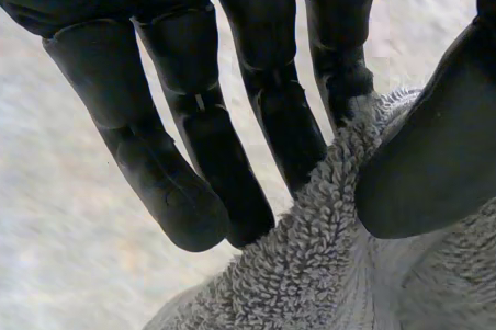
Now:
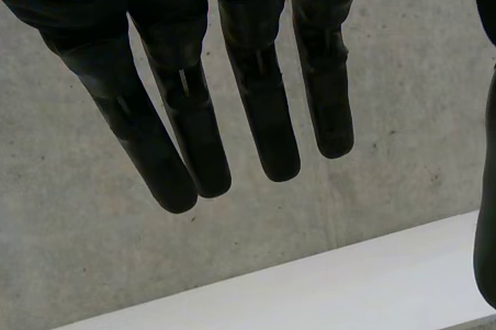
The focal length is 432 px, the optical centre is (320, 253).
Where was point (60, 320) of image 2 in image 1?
out of view
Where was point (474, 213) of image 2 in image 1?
out of view
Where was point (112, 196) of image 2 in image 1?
[133, 251]
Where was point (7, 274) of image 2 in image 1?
out of view
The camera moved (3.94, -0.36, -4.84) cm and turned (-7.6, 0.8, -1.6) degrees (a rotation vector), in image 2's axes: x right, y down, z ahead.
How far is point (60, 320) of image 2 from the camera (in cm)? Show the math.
Same point in image 1: out of view, so can't triangulate
Depth ≈ 58.1 cm
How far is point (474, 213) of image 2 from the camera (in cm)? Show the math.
Same point in image 1: out of view, so can't triangulate
Depth ≈ 78.2 cm
